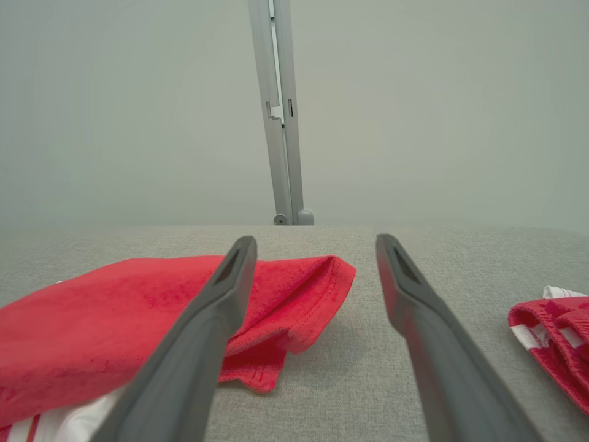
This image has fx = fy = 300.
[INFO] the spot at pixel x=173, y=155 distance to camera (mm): 716
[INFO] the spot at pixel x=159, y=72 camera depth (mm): 635
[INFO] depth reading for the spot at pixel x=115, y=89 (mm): 668
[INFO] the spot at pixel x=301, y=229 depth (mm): 420
